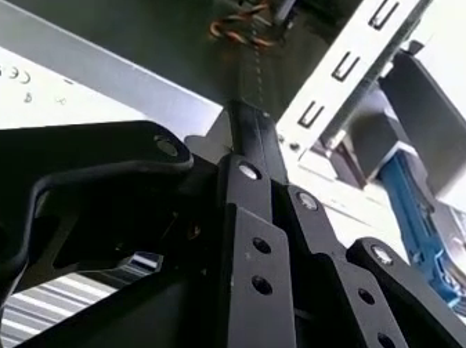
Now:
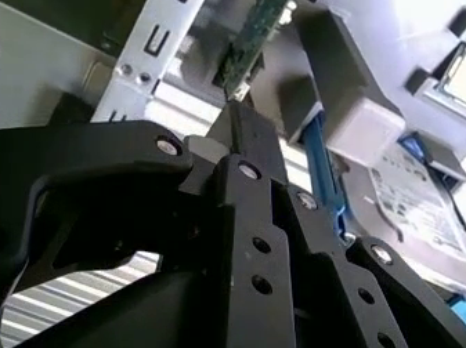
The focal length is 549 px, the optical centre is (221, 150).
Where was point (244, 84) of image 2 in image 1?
[341, 132]
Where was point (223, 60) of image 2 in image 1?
hidden
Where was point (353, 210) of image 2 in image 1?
[448, 253]
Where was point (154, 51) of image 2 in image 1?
[306, 124]
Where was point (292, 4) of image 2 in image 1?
[392, 57]
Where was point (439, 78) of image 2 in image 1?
out of view
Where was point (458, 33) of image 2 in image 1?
out of view
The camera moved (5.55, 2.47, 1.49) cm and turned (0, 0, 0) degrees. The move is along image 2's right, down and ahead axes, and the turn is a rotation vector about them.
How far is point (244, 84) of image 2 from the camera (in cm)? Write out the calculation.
Match in image 1: (341, 132)
Lens distortion: small
Without the rotation = (341, 132) rotated by (0, 0, 0) degrees = (341, 132)
Shift in x = 341 - 244 = 97 px
Pixels from centre = 341 - 221 = 120 px
Depth = (focal length * move right - pixels from centre * move ahead) / shift = (549 * 5.55 - 120 * 1.49) / 97 = (3046.95 - 178.8) / 97 = 2868.15 / 97 = 29.6 cm
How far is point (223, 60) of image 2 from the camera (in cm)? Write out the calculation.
Match in image 1: hidden, so can't triangulate
Depth by eye ≈ 33.2 cm
